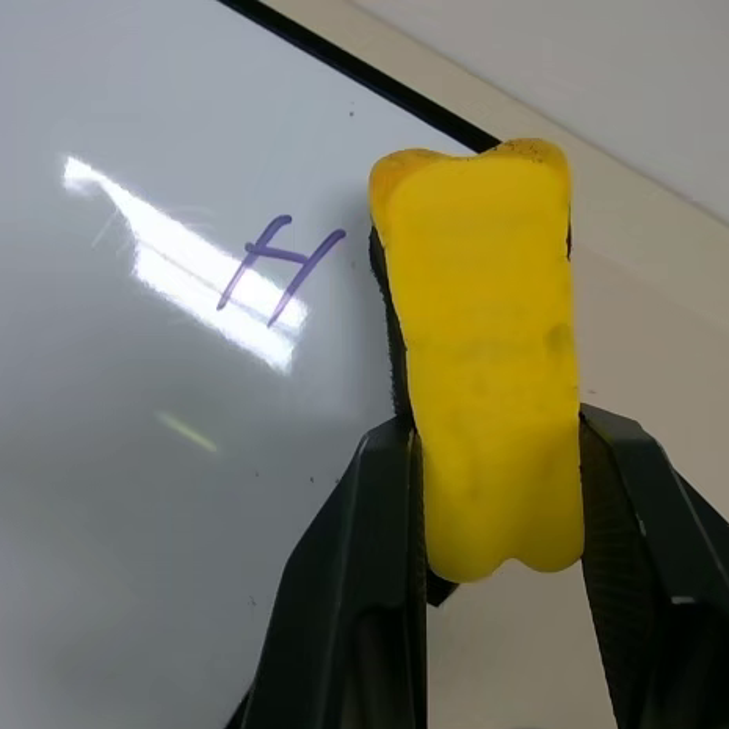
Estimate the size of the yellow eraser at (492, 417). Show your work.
Actual size ≈ 6.2 cm
Opposite edges: (467, 159), (506, 558)
Size in the image = √((506 − 467)² + (558 − 159)²) = 401 px
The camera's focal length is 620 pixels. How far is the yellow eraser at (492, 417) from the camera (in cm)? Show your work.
Distance = focal length × actual size ÷ size in the image = 620 × 6.2 ÷ 401 = 9.6 cm
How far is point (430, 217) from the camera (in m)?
0.093
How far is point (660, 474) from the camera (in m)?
0.076
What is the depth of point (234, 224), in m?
0.124
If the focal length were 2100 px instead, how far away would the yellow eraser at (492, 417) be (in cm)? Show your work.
Distance = focal length × actual size ÷ size in the image = 2100 × 6.2 ÷ 401 = 32.5 cm
